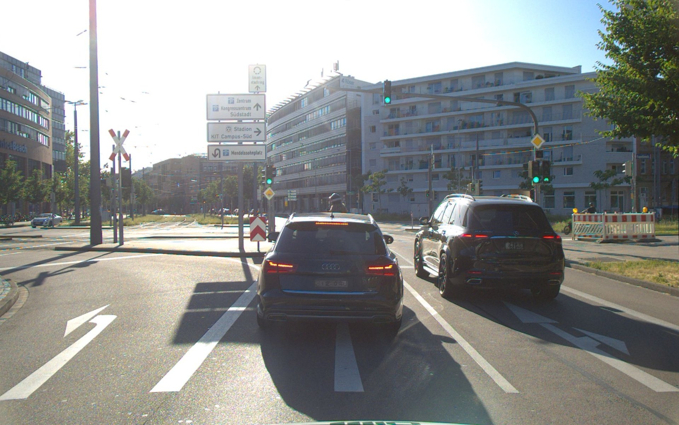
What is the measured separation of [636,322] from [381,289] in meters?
4.08

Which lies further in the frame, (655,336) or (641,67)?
(641,67)

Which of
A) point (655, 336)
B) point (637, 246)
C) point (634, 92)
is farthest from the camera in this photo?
point (637, 246)

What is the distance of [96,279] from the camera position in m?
12.7

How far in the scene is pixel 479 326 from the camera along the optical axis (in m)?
7.62

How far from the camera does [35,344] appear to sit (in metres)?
6.96

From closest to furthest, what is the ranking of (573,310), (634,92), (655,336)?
(655,336), (573,310), (634,92)

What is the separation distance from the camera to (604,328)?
7633mm

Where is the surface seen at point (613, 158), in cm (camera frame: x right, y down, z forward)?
(3598, -647, 7656)

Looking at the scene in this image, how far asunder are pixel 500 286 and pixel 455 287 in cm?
80

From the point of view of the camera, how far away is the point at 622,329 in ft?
25.0

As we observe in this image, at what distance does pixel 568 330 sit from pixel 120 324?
238 inches

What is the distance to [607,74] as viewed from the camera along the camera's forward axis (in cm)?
1230

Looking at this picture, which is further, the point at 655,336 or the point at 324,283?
the point at 655,336

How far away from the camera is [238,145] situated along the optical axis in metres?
19.2

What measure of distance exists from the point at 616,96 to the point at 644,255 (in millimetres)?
4982

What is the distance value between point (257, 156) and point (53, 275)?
24.6 ft

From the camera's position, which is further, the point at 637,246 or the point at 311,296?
the point at 637,246

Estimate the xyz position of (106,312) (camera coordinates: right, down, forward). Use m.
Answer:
(-3.75, 1.55, 8.97)

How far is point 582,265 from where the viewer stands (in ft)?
48.4

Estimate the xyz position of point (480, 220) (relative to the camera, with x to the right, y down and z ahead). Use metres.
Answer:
(2.21, 0.18, 9.33)

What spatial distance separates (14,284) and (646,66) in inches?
528

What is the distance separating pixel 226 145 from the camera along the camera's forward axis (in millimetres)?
19217
